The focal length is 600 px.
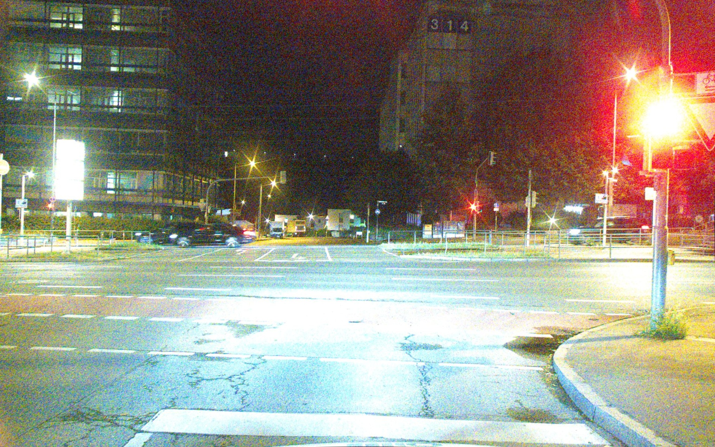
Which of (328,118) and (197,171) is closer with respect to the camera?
(328,118)

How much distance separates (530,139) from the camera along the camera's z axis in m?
52.7

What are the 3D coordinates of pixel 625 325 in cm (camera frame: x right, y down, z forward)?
(419, 161, 961)

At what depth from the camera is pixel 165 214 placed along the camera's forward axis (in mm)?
60276

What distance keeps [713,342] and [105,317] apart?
28.8 ft

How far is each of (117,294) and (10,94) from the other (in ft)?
185

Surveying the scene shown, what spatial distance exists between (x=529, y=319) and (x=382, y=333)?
10.1 feet

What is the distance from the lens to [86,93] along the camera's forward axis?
2320 inches

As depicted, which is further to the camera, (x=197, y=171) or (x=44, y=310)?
(x=197, y=171)

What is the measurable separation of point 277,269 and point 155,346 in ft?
40.9

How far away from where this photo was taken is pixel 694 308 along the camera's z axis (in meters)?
11.5

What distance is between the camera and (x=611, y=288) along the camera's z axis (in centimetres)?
1534

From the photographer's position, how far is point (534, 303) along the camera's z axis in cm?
1250

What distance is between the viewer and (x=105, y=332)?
322 inches

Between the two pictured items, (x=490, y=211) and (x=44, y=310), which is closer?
(x=44, y=310)

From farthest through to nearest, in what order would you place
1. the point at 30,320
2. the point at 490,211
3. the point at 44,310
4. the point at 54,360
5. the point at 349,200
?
the point at 349,200, the point at 490,211, the point at 44,310, the point at 30,320, the point at 54,360

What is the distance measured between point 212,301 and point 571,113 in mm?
45296

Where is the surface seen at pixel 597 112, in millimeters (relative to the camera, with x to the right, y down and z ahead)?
(19492, -8553, 50115)

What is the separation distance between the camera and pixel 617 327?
373 inches

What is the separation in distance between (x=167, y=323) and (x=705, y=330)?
26.4 feet

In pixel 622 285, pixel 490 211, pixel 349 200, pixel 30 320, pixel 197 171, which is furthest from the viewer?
pixel 349 200

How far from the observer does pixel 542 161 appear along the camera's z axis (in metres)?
51.8

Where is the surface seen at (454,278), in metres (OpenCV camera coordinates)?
(2.60, 1.59, 17.13)
